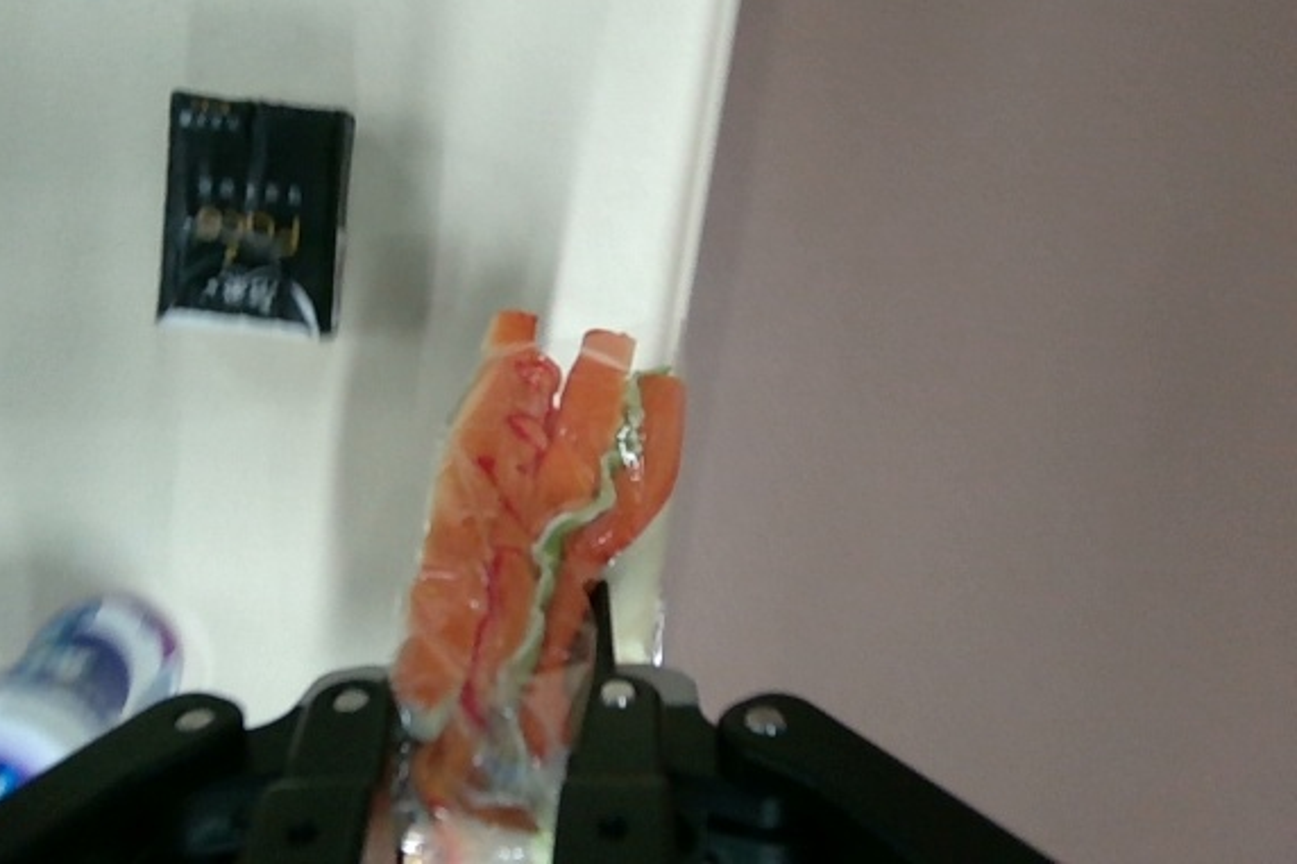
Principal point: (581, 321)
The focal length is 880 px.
1. Express the location of the blue-lidded cup relative to the camera as a 3D vector in millimeters, with the axes being x right, y down, z forward.
-147, 113, 221
2. Assuming the axes x right, y down, z forward, what is the location of the small black square packet in millimeters relative to the camera?
-101, -25, 270
3. Tell me the coordinates of the sandwich in the camera's frame of reference, where the axes are x right, y down, z forward, in millimeters.
-7, 36, 139
